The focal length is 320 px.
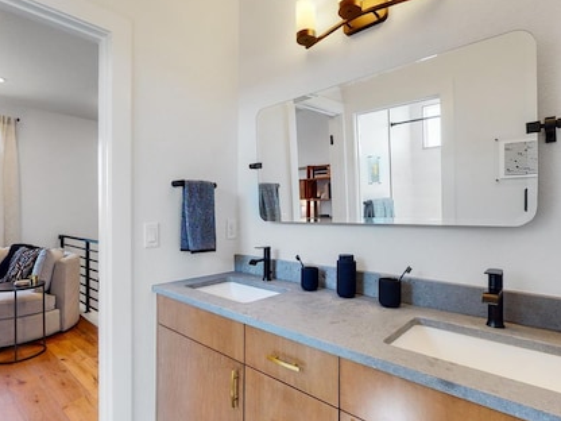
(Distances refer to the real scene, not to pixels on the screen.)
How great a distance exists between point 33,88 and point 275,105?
3.21 meters

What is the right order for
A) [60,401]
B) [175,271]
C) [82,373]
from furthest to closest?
[82,373] → [60,401] → [175,271]

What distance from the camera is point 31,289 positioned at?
2777 mm

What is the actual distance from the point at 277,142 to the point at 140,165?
0.74 m

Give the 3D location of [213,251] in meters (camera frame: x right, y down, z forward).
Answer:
(-0.39, 0.24, 1.84)

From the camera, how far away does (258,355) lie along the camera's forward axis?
1.12m

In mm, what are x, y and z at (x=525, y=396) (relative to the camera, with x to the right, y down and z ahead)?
(488, 372, 677)

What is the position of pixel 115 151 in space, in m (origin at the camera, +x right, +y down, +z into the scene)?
(-0.75, -0.26, 1.42)

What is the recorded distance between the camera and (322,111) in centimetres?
162

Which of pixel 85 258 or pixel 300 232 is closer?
pixel 300 232

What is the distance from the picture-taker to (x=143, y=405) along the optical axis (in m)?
1.52

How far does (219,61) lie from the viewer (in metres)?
1.91

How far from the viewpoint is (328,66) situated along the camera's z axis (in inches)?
63.4

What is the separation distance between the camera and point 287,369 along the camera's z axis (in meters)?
1.02

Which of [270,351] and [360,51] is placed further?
[360,51]

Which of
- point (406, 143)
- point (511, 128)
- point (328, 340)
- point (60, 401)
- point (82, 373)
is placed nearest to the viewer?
point (328, 340)

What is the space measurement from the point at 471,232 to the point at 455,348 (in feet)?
1.35

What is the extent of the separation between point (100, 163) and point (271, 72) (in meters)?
1.04

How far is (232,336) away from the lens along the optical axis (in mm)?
1205

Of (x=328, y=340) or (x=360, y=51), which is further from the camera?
(x=360, y=51)

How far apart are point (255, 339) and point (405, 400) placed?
51 centimetres

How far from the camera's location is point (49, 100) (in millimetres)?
3795

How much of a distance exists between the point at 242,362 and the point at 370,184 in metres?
0.91
